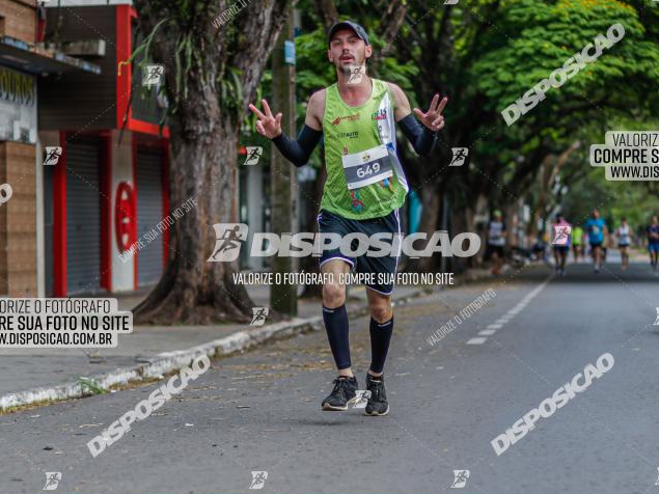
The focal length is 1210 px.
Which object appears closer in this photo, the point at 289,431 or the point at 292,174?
the point at 289,431

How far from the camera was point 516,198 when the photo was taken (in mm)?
46227

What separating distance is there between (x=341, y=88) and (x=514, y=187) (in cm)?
3872

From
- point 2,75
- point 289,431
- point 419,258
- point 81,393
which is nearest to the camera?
point 289,431

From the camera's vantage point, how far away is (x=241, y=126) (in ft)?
49.1

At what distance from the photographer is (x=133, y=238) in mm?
26213

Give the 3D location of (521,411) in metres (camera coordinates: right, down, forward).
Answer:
(1.16, 0.99, 7.27)

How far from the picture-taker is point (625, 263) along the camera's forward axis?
3727 centimetres

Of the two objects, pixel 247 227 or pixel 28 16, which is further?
pixel 247 227

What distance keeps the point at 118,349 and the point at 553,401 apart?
5100 millimetres

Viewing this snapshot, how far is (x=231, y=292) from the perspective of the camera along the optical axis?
1491 cm

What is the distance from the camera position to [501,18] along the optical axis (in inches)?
1146

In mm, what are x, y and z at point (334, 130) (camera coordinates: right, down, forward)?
(30, -673, 6979)

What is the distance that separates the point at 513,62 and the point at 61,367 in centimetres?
1889

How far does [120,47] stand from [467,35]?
44.2ft

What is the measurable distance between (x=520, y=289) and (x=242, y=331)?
13.7 metres

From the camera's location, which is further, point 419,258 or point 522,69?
point 419,258

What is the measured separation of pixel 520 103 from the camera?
26927 millimetres

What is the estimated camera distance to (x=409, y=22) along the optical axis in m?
30.5

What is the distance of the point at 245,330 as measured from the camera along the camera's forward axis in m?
13.6

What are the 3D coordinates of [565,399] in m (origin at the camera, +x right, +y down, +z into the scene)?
(1.52, 0.98, 7.74)

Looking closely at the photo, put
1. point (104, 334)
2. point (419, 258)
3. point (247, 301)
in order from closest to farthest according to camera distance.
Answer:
point (104, 334) → point (247, 301) → point (419, 258)

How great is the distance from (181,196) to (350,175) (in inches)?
312
